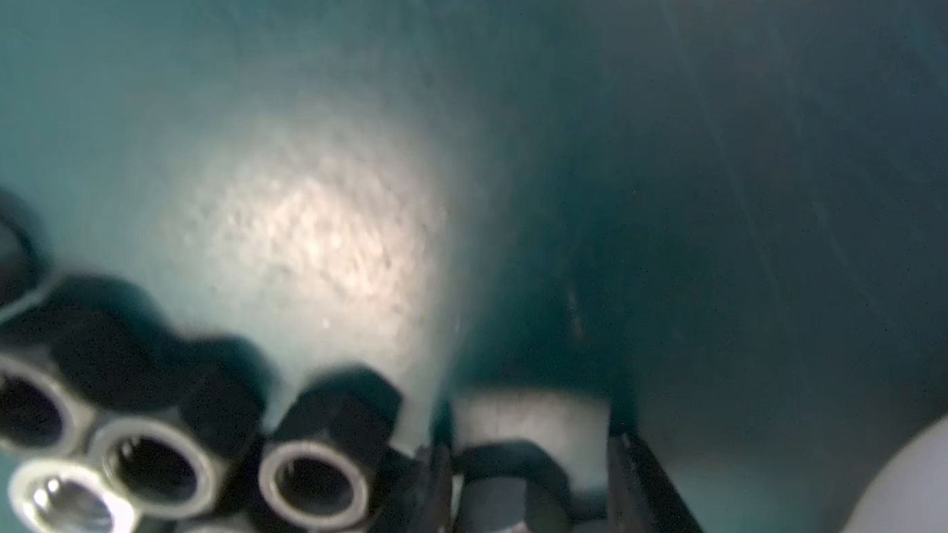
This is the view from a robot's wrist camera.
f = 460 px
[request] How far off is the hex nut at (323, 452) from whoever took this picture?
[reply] ~8.1 centimetres
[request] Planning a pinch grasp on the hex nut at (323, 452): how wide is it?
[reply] ~2.0 centimetres
